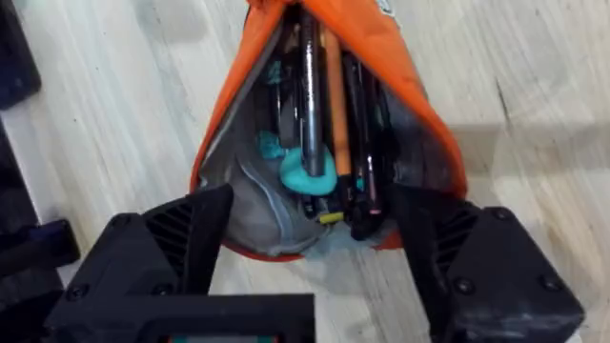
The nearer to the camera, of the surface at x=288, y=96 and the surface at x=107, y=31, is the surface at x=288, y=96.
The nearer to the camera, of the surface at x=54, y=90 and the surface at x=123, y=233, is the surface at x=123, y=233.
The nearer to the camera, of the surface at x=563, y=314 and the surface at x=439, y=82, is the surface at x=563, y=314.
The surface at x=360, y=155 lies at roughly 23 centimeters from the camera.
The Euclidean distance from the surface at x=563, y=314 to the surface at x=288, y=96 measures 19 centimeters.
